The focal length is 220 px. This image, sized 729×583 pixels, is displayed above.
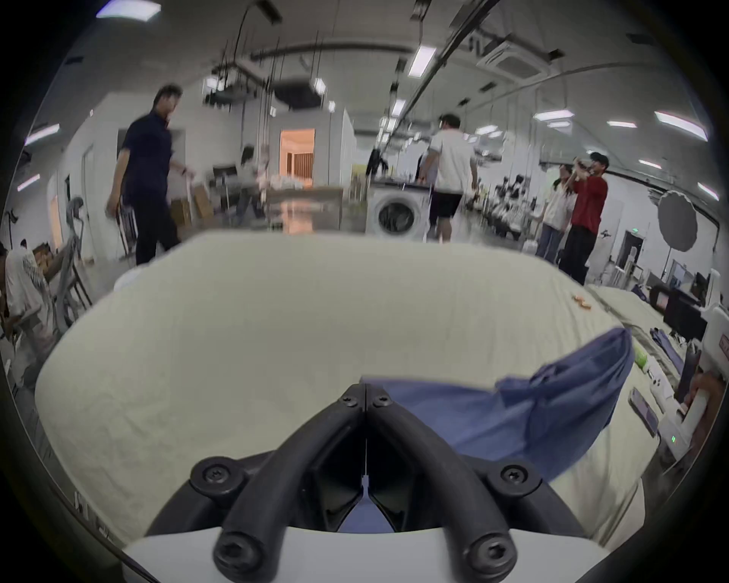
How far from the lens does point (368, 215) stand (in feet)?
6.42

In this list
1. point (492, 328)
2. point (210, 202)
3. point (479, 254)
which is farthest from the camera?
point (210, 202)

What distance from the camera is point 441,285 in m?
0.60

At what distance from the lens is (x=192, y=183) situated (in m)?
3.58

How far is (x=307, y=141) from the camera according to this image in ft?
17.77

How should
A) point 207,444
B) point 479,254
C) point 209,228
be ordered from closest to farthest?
1. point 207,444
2. point 479,254
3. point 209,228

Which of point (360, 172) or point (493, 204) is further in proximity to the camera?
point (360, 172)

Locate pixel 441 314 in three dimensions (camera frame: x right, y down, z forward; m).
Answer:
(0.178, 0.051, 0.477)

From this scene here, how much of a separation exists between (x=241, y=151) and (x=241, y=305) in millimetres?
6814

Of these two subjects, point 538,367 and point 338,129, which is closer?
point 538,367

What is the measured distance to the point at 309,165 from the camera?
19.042 ft

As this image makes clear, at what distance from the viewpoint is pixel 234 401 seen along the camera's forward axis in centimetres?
24.9

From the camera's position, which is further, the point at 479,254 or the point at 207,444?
the point at 479,254

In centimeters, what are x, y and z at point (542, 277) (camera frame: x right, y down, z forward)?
(81.0, -6.6, 76.3)

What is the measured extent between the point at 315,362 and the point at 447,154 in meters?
2.43

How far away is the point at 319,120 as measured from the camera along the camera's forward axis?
16.509ft

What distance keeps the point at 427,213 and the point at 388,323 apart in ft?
5.91

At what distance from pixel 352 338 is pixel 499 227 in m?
4.94

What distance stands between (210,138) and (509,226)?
7.57m

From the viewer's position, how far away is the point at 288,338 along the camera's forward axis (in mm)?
377

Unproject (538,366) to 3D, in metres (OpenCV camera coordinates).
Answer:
(0.361, 0.154, 0.334)

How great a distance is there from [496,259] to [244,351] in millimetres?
1034

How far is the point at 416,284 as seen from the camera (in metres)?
0.60
